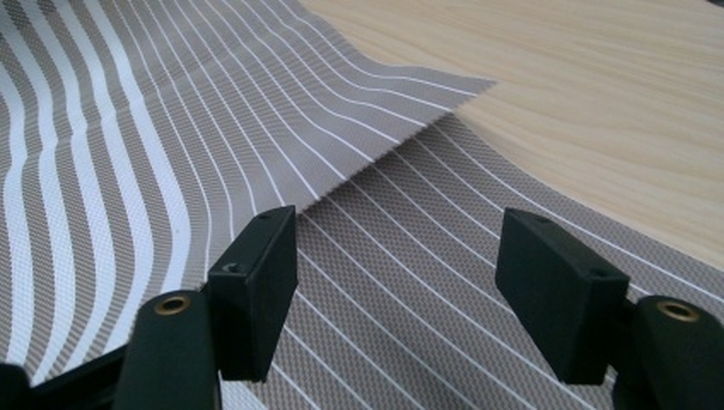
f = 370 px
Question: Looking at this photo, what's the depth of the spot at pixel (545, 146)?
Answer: 19.3 cm.

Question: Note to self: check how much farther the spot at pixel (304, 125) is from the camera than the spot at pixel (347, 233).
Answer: 4.8 cm.

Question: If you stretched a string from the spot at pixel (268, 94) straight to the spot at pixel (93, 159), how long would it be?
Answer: 12.6 cm.

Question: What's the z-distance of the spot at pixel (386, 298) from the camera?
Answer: 16.2 cm.

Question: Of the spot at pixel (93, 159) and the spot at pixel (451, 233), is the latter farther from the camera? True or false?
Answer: False.

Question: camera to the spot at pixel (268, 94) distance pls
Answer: 25.3 cm.

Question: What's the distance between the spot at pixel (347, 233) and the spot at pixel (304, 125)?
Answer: 8.4 cm.

